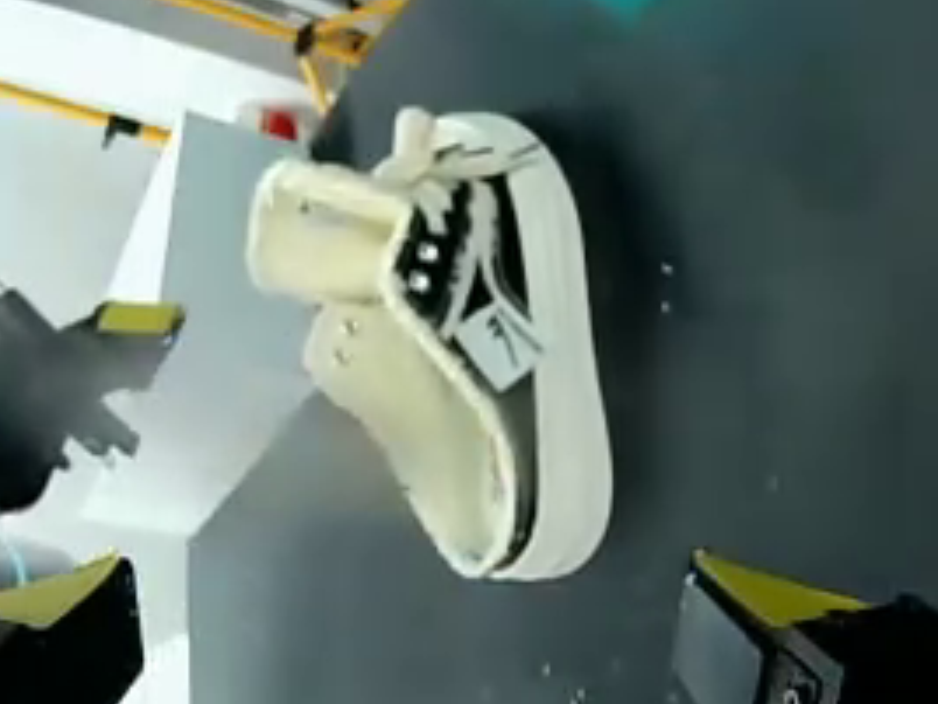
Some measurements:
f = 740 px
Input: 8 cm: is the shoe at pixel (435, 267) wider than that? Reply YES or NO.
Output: YES
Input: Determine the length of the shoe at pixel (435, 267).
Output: 19.0 cm
